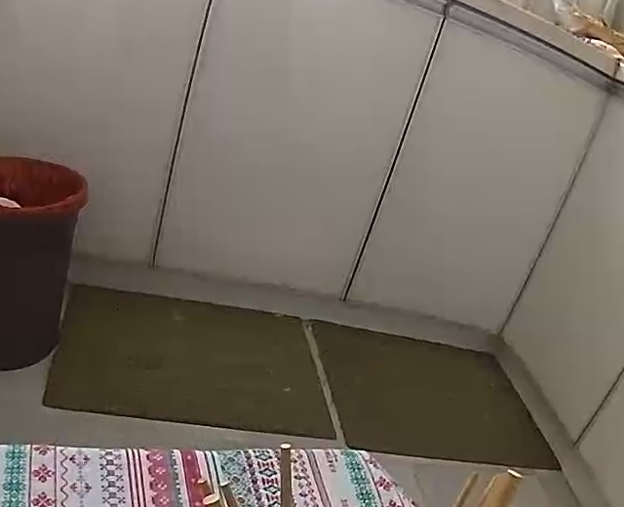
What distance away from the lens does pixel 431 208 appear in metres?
1.220

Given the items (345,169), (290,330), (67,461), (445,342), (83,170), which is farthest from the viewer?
(445,342)

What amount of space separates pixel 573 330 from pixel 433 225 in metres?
0.359

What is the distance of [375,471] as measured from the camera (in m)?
0.555

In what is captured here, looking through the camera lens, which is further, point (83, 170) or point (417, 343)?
point (417, 343)

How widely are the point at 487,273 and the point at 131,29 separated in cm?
88.8

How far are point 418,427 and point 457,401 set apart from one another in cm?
16.7

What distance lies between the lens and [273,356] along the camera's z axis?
3.829 ft

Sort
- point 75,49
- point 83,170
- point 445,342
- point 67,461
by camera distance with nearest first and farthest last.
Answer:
point 67,461
point 75,49
point 83,170
point 445,342

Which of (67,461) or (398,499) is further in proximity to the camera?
(398,499)

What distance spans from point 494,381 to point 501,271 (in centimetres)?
25.7

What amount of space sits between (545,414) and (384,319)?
417 millimetres

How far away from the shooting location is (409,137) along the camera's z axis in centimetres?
114.6

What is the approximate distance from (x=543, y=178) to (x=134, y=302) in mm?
897

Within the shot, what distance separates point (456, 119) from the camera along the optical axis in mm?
1141

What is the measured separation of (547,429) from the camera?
1.191m

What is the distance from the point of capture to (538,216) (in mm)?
1265

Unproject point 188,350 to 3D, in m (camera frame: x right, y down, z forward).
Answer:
(-0.231, 0.179, 1.103)

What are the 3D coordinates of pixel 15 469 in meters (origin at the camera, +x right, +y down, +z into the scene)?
(-0.243, 0.168, 0.424)

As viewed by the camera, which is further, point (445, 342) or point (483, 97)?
point (445, 342)

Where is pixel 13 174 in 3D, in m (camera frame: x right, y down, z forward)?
(-0.513, -0.161, 0.963)

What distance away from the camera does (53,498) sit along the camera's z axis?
0.413 metres

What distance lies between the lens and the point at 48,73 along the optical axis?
3.170 feet
